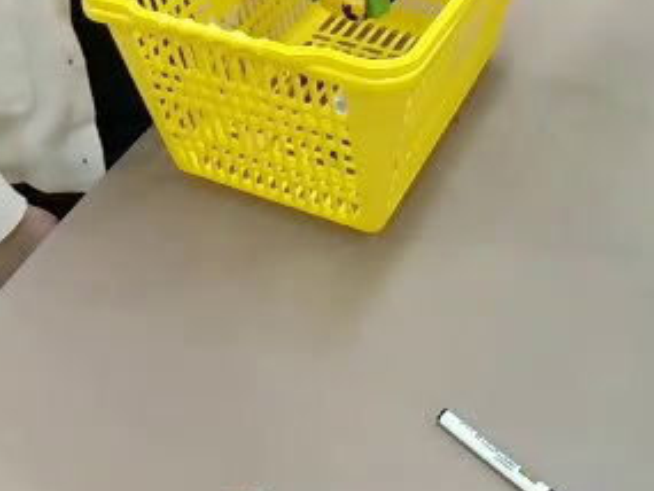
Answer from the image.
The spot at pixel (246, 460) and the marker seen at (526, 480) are 0.18 m apart.
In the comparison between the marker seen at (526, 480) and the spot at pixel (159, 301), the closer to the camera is the marker seen at (526, 480).
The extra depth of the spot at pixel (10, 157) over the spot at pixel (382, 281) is 0.14 m.
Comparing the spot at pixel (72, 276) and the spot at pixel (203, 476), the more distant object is the spot at pixel (72, 276).
